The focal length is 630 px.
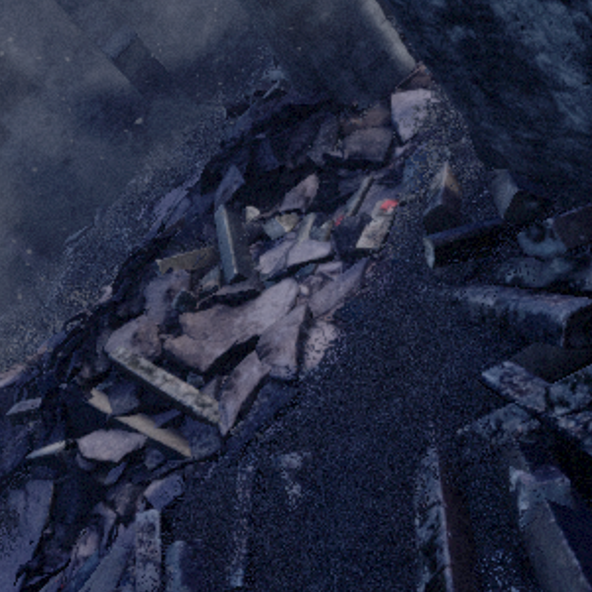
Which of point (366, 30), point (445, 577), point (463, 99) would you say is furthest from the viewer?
point (366, 30)

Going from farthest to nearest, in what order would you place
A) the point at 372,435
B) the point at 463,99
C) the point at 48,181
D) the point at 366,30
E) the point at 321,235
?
the point at 48,181 > the point at 366,30 > the point at 321,235 > the point at 463,99 > the point at 372,435

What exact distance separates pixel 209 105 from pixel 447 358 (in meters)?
9.54

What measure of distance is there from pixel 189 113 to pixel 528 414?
380 inches

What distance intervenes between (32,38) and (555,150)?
10.7 meters

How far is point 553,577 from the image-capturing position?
2441 mm

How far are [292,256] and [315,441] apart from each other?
257 centimetres

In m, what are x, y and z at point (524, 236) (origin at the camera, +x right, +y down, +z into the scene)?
(1.12, -0.30, 3.48)

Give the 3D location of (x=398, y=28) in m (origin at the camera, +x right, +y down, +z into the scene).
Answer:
(1.20, -3.37, 8.38)

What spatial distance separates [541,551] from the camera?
2.56m

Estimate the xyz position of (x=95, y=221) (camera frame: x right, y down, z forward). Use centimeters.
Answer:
(-398, -146, 1189)

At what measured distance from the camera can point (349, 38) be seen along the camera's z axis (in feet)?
22.7

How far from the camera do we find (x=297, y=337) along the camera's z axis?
489cm

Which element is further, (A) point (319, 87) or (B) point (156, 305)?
(A) point (319, 87)

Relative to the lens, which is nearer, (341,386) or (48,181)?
(341,386)

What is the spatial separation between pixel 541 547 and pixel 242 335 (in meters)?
3.27

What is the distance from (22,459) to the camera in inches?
227

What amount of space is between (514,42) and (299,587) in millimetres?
2857

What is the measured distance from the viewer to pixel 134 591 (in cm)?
385

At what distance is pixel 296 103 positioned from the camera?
7.27 m

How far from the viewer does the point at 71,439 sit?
5.41 metres

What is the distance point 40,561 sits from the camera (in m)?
4.87

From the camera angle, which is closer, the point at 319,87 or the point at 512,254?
the point at 512,254
